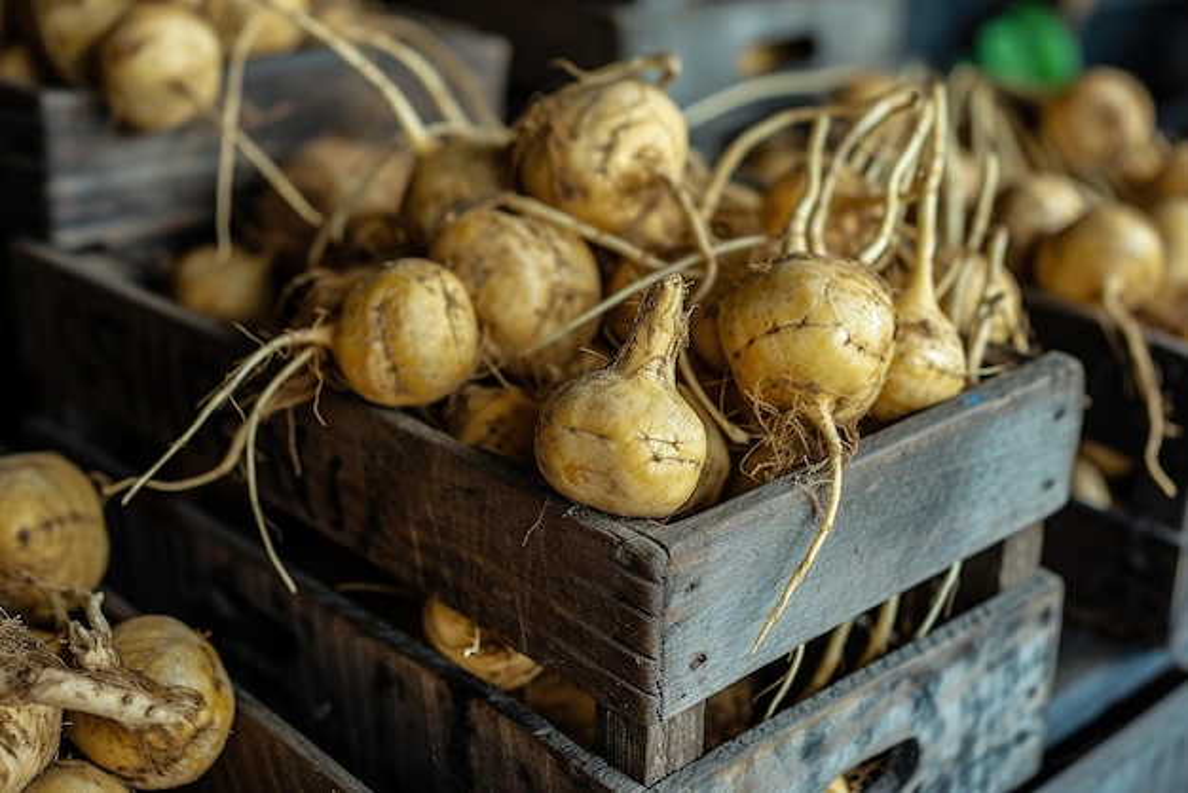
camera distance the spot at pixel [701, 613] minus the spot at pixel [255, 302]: -12.7 inches
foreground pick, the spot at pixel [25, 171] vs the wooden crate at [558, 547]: the wooden crate at [558, 547]
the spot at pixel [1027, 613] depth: 46.3 inches
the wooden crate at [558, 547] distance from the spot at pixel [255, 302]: 14.9 inches
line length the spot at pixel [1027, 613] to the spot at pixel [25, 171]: 25.9 inches
